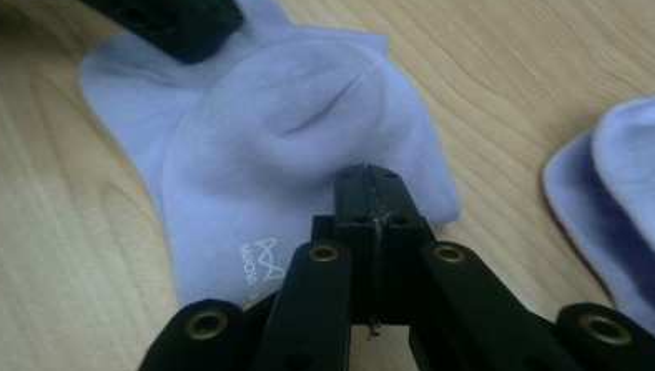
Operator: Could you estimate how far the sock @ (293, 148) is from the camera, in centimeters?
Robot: It's 9 cm away.
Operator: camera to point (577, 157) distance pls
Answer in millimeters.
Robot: Approximately 122 mm.
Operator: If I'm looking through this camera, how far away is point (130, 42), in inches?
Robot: The depth is 5 in.
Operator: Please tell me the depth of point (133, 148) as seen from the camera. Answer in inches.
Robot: The camera is 4 in from point (133, 148).
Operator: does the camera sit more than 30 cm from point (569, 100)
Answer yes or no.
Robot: no
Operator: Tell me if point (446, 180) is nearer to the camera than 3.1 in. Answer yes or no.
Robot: no
